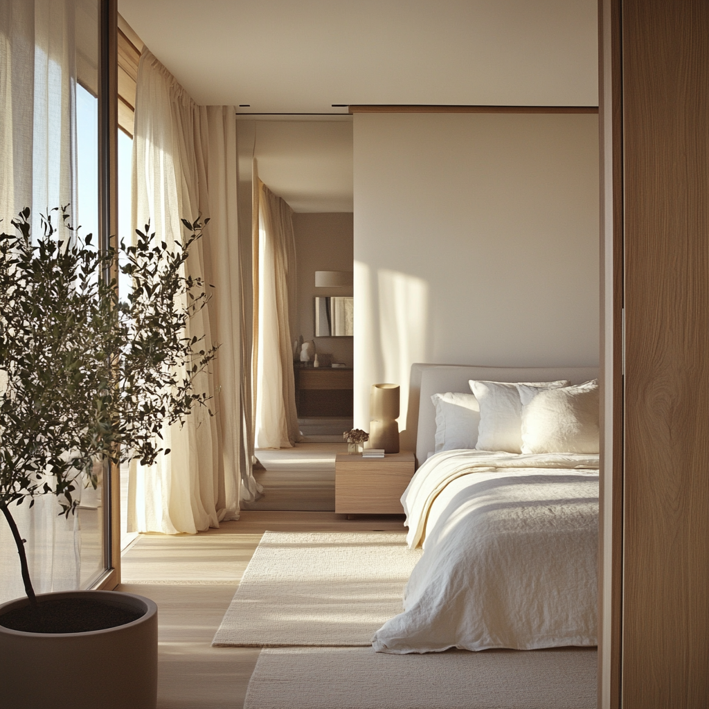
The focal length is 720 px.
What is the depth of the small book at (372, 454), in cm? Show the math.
Edge pixels: (361, 453), (384, 453)
True span ≈ 14.7 cm
Span in the image = 384 − 361 = 23 px
Depth = focal length × true span ÷ span in the image = 720 × 14.7 ÷ 23 = 460.2 cm
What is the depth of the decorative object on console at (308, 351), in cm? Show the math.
Edge pixels: (307, 341), (307, 361)
True span ≈ 14.2 cm
Span in the image = 361 − 341 = 20 px
Depth = focal length × true span ÷ span in the image = 720 × 14.2 ÷ 20 = 511.2 cm
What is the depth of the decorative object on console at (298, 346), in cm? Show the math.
Edge pixels: (299, 335), (295, 361)
True span ≈ 19.1 cm
Span in the image = √((299 − 295)² + (361 − 335)²) = 26 px
Depth = focal length × true span ÷ span in the image = 720 × 19.1 ÷ 26 = 528.9 cm
